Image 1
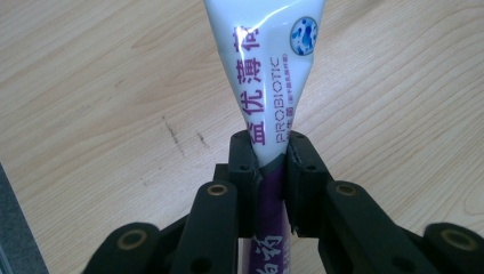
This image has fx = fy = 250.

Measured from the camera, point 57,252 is 211 mm away.
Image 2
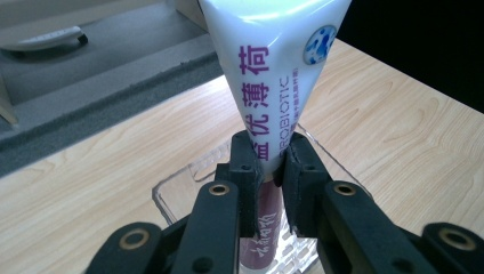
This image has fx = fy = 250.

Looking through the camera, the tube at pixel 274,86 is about 69 mm away.
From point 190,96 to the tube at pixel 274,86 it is 312 mm.
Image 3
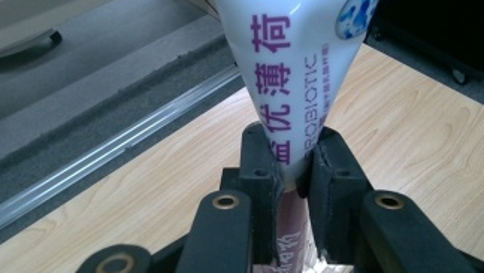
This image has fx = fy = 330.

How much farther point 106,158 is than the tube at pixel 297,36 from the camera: 1130 mm.
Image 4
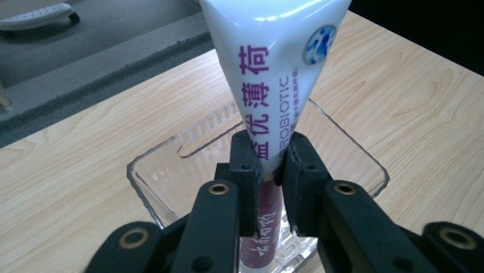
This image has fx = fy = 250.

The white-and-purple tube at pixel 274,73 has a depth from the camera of 66 mm.
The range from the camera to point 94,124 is 283 mm.
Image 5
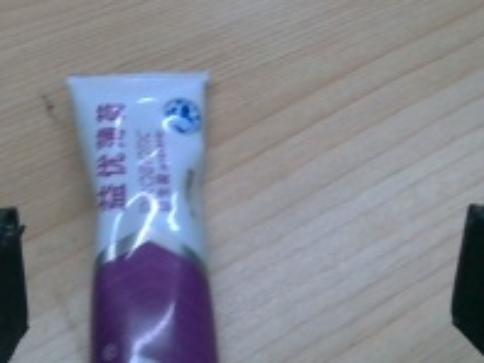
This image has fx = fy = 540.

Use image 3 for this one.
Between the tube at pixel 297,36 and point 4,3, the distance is 1320 mm.
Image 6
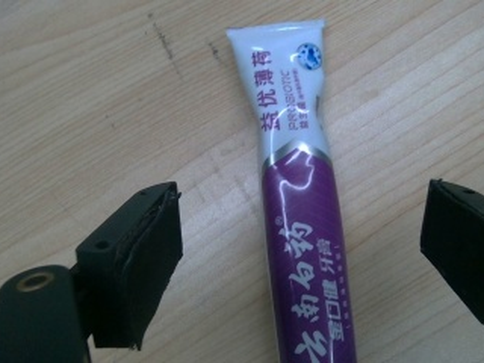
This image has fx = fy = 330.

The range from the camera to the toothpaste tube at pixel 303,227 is 124 mm.
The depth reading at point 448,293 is 133 mm.
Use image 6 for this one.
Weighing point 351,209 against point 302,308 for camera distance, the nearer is point 302,308.
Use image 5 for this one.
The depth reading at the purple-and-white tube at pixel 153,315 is 124 mm.
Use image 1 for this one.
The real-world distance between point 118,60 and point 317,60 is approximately 194 mm.
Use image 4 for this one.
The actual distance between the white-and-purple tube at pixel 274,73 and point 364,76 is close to 315 mm.
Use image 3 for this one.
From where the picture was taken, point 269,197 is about 78 mm away.
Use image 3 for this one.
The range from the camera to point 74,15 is 1202 mm.
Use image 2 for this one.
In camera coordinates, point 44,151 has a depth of 1043 mm.
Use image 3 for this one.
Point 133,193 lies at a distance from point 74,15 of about 1078 mm.
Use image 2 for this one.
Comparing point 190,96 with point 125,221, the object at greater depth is point 190,96.
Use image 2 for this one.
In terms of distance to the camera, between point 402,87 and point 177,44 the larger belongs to point 177,44.
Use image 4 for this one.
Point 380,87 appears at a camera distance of 320 mm.
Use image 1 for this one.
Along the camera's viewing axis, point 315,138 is 214 mm out.
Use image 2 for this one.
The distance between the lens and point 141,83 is 1321 mm.
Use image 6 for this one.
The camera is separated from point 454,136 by 142 mm.
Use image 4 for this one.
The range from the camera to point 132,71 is 1238 mm.
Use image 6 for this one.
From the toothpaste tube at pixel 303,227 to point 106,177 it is 102 mm.
